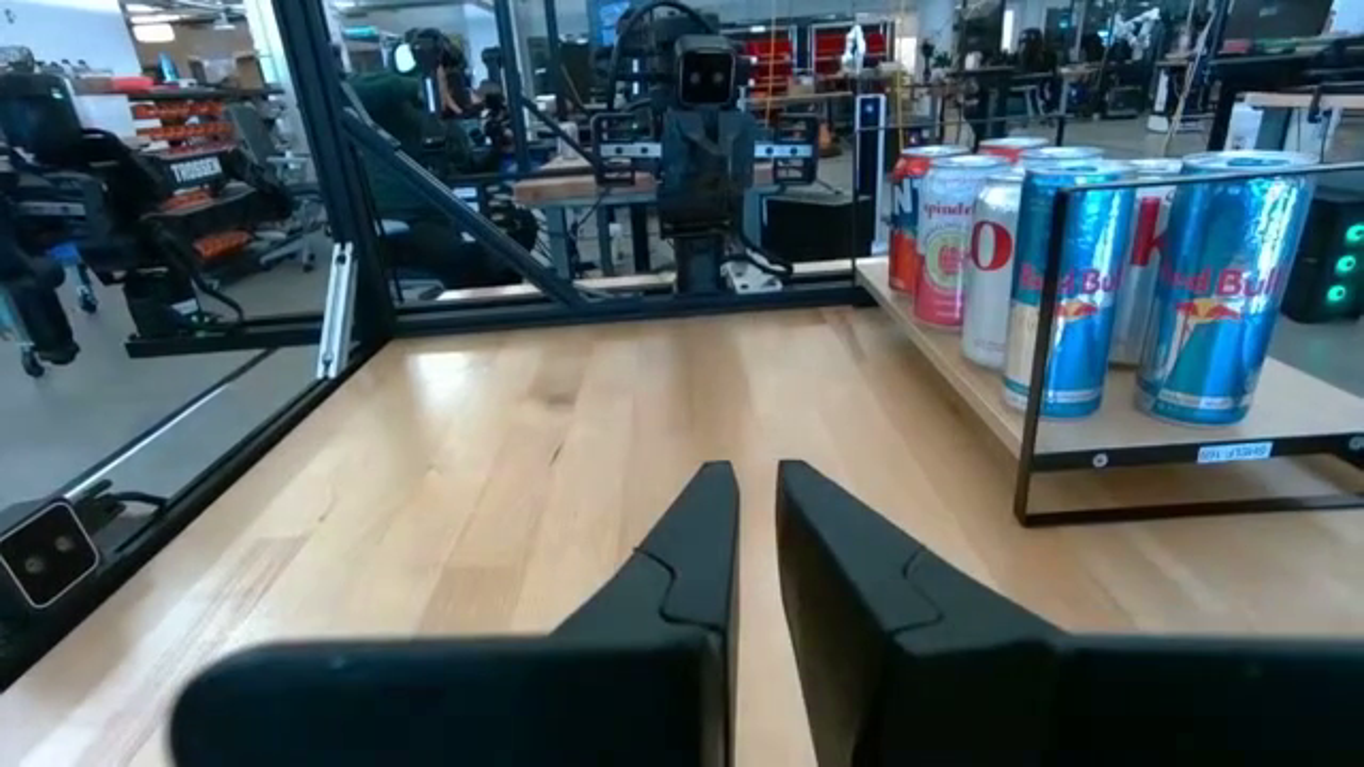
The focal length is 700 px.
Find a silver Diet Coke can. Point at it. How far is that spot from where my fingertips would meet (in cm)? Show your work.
Where the fingertips would meet: at (748, 499), depth ≈ 10.9 cm
Silver Diet Coke can: at (987, 275), depth ≈ 41.7 cm
Forward = object depth − fingertip depth = 41.7 − 10.9 = 30.8 cm
Right of the fingertips ≈ 17.4 cm
Down from the fingertips ≈ -8.2 cm
Distance = √(forward² + right² + down²) = √(30.8² + 17.4² + (-8.2)²) = 36.3 cm
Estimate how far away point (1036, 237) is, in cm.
35.8
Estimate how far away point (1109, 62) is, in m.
4.083
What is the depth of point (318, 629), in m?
0.341
